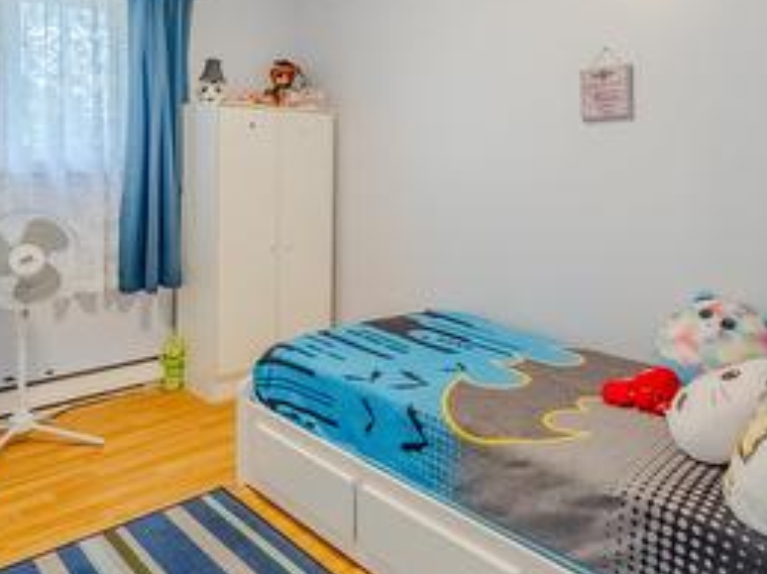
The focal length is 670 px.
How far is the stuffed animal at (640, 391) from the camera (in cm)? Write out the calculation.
Edges: (605, 380), (677, 395)
Real size ≈ 23.2 cm
Size in the image = √((677 − 605)² + (395 − 380)²) = 74 px
Depth = focal length × real size / size in the image = 670 × 23.2 / 74 = 210.1 cm
